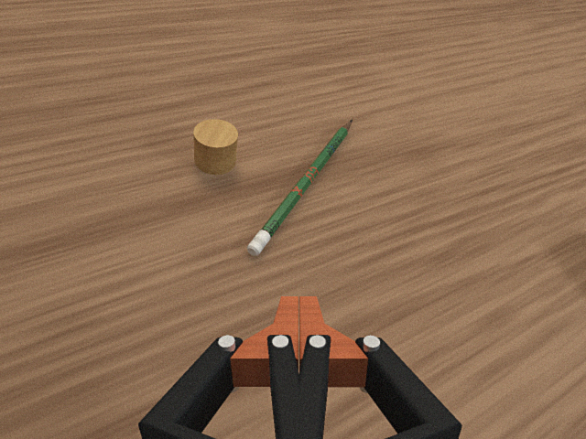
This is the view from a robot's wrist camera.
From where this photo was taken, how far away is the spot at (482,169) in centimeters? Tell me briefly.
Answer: Its depth is about 29 centimetres.
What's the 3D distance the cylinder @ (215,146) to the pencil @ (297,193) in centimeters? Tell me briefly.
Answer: Around 5 centimetres, point to point.
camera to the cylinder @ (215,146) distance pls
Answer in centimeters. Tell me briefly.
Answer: That's 23 centimetres.
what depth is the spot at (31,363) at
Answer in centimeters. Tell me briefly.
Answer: About 17 centimetres.
